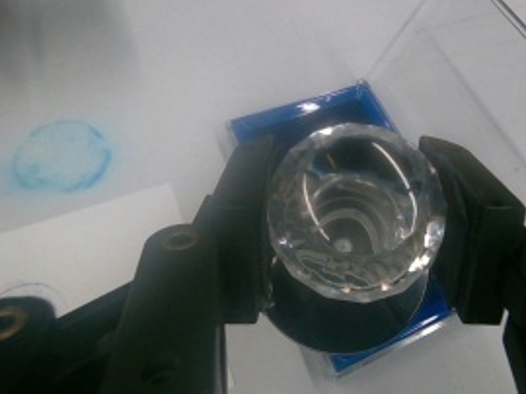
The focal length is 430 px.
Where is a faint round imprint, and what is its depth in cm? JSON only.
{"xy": [63, 157], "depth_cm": 22.3}
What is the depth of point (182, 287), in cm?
6.2
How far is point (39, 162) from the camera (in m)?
0.220
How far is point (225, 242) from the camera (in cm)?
7.7
